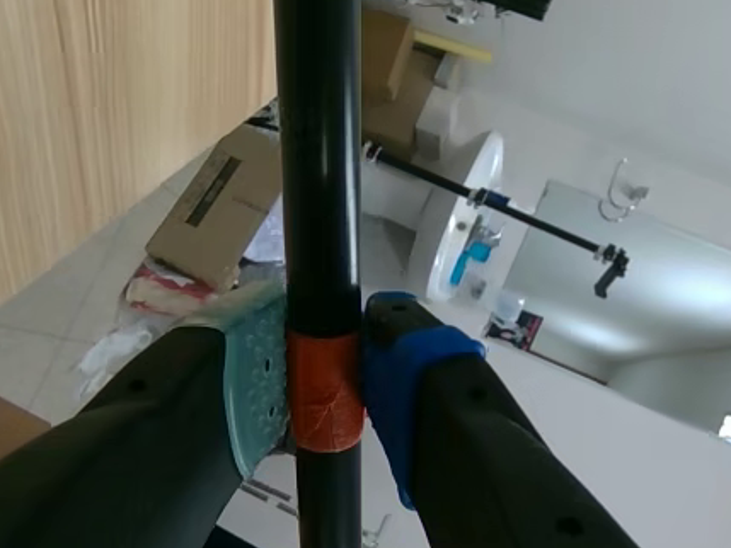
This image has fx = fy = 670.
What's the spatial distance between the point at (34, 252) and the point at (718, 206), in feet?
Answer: It's about 7.8 feet.
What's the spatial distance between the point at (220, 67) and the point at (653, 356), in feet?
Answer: It's about 7.2 feet.
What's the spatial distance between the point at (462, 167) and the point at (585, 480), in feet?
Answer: It's about 3.7 feet.
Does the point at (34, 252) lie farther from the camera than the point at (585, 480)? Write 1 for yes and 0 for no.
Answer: 0
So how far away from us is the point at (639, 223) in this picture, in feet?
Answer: Its depth is about 7.5 feet.
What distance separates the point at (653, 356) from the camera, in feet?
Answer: 7.3 feet.
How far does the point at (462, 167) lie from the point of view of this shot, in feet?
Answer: 6.7 feet.
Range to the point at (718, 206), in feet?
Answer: 7.3 feet, roughly.
